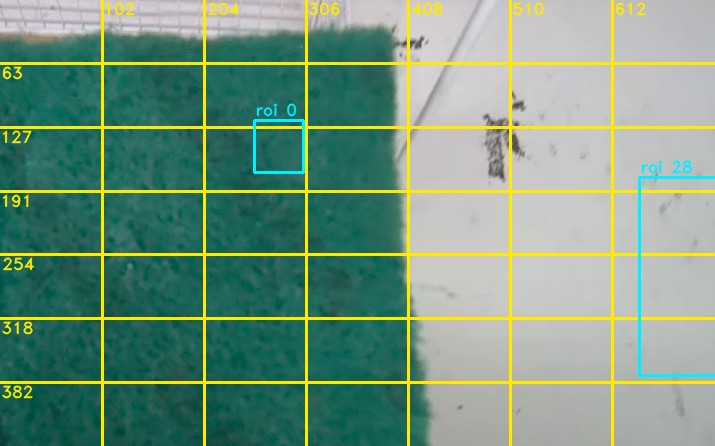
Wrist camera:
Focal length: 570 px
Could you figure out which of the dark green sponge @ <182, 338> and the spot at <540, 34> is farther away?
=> The spot at <540, 34> is deeper.
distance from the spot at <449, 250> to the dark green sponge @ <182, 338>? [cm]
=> Estimated: 29cm.
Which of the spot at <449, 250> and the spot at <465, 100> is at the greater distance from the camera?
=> My answer is the spot at <465, 100>.
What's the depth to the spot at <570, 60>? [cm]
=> That's 46cm.
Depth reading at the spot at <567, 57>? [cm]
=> I'd estimate 46cm.
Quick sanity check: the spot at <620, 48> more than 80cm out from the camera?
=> no
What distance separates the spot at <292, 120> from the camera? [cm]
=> Close to 9cm.
